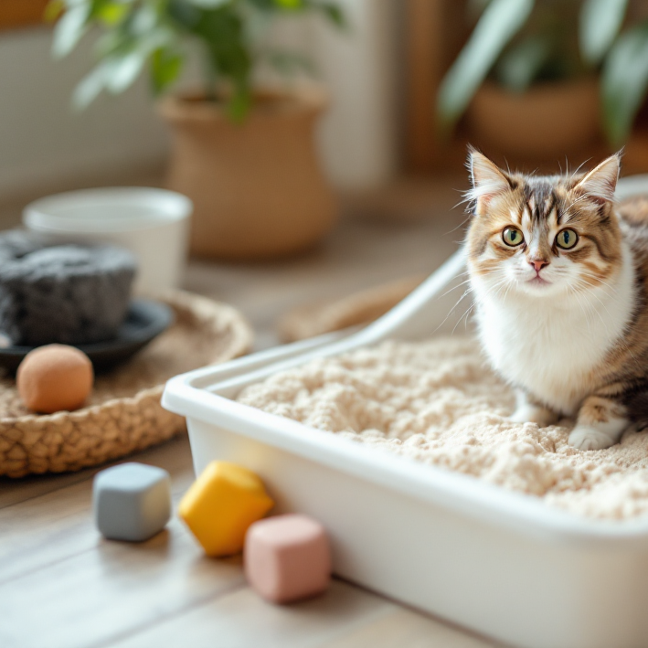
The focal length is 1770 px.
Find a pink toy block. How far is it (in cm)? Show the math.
Pixel: (287, 558)
Endpoints: (266, 519), (309, 596)
Size in the image = √((309 − 266)² + (596 − 519)²) = 88 px
True size ≈ 5.0 cm
Depth = focal length × true size / size in the image = 1770 × 5.0 / 88 = 100.6 cm
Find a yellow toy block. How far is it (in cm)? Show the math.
Pixel: (223, 507)
Endpoints: (206, 554), (242, 467)
Size in the image = √((242 − 206)² + (554 − 467)²) = 94 px
True size ≈ 5.6 cm
Depth = focal length × true size / size in the image = 1770 × 5.6 / 94 = 105.4 cm
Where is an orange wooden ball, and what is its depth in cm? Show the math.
Pixel: (55, 378)
Endpoints: (16, 387), (92, 369)
Size in the image = √((92 − 16)² + (387 − 369)²) = 78 px
True size ≈ 5.2 cm
Depth = focal length × true size / size in the image = 1770 × 5.2 / 78 = 118.0 cm
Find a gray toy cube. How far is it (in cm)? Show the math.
Pixel: (131, 502)
Endpoints: (98, 525), (170, 474)
Size in the image = √((170 − 98)² + (525 − 474)²) = 88 px
True size ≈ 5.4 cm
Depth = focal length × true size / size in the image = 1770 × 5.4 / 88 = 108.6 cm
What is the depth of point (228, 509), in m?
1.041
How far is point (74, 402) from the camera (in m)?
1.189
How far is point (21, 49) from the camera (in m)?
1.767
